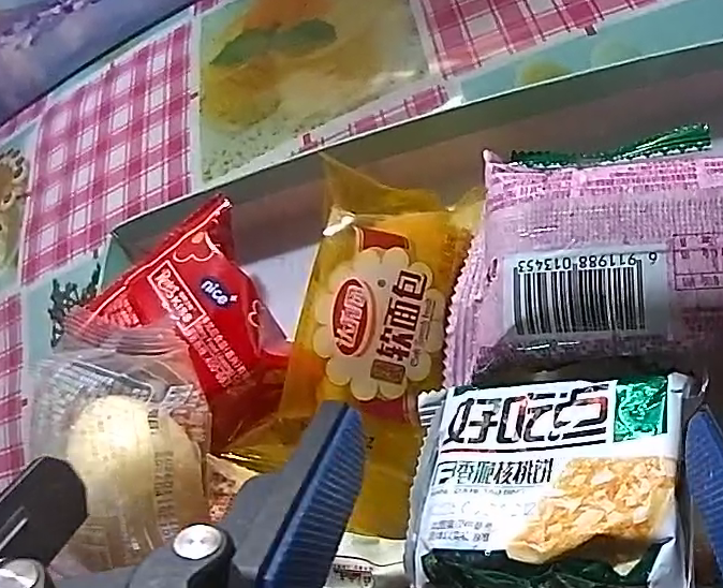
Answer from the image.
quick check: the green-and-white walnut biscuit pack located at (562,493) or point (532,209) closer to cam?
The green-and-white walnut biscuit pack located at (562,493).
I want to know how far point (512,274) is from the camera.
15.5 centimeters.
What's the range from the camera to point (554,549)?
That's 11.7 centimeters.
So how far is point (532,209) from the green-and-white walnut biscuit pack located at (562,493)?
Around 6.8 centimeters, point to point.
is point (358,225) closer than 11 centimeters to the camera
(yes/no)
No
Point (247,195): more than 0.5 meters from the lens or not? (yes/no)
No
